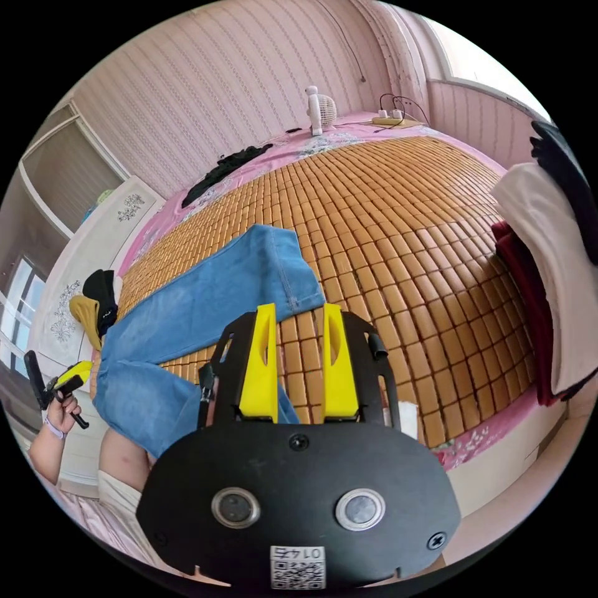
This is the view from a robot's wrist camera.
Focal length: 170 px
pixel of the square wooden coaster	No square wooden coaster visible.
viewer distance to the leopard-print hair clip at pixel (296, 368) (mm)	No leopard-print hair clip in this image.
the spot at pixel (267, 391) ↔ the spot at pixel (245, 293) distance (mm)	251
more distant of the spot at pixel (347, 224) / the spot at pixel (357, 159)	spot at pixel (357, 159)
